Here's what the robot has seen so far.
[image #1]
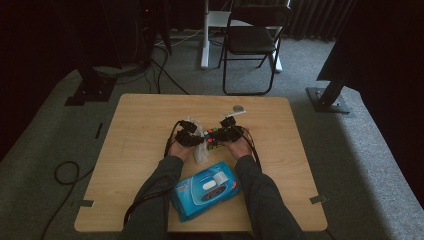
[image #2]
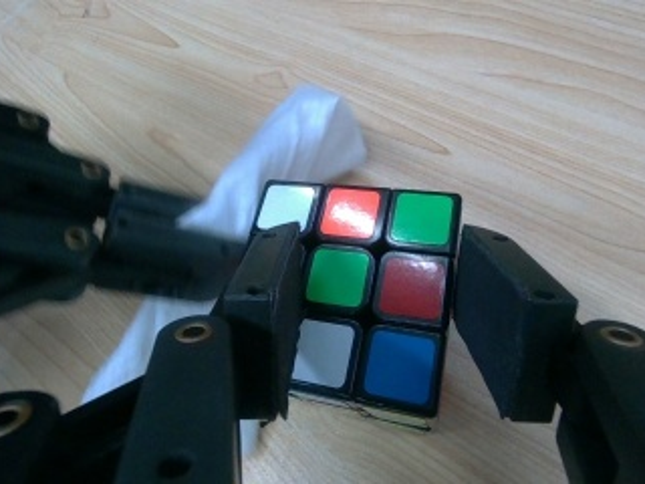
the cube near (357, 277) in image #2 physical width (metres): 0.014
